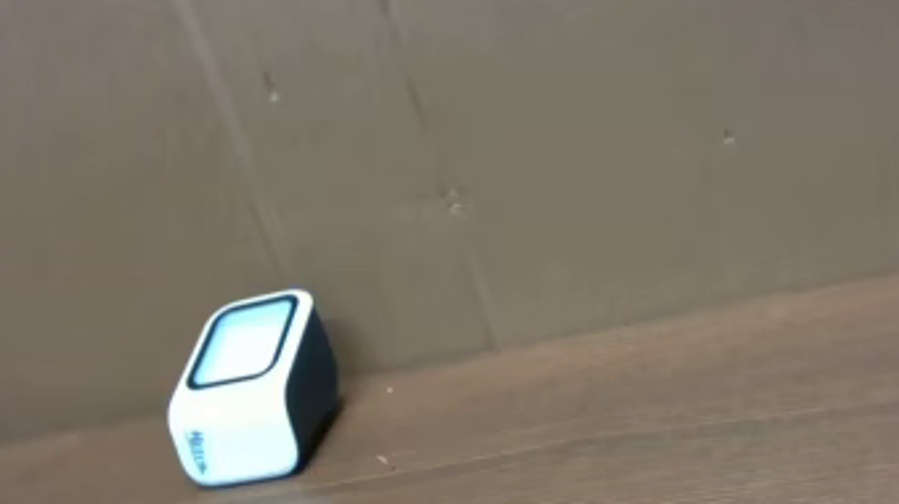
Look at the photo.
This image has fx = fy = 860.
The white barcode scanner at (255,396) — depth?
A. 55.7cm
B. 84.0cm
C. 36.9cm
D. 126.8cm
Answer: A
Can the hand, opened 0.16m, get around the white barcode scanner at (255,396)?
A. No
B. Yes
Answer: B
